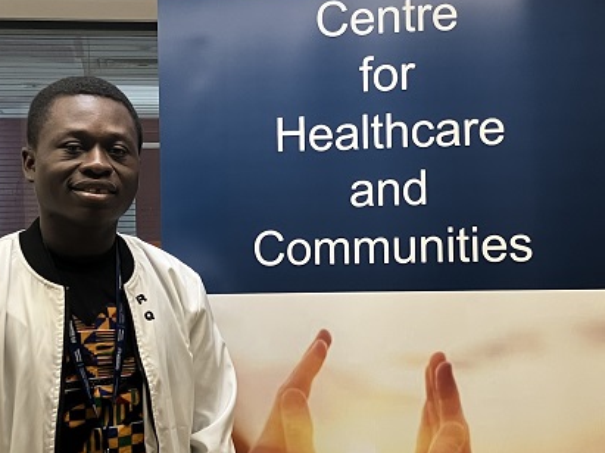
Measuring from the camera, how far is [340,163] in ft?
5.74

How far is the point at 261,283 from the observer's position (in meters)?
1.77

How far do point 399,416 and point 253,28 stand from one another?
2.61 feet

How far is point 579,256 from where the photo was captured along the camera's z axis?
1687mm

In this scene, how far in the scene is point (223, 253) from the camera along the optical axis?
1771mm

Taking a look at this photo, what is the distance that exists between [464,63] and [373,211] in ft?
1.07

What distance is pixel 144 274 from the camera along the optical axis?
1.68 metres

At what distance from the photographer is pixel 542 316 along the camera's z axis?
1.70 meters

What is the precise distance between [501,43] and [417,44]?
0.51ft

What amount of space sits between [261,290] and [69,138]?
47 centimetres

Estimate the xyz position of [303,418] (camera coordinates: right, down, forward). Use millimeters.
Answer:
(3, 368, 1746)

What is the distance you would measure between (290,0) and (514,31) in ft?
1.40

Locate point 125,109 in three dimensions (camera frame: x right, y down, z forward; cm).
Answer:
(-32, -21, 163)

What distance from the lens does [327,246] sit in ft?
5.75

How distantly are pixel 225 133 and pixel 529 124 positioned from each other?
1.89 feet

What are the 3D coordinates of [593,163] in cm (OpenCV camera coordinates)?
(54, -12, 168)

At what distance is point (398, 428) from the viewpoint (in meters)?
1.73

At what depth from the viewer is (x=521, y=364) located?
5.61ft
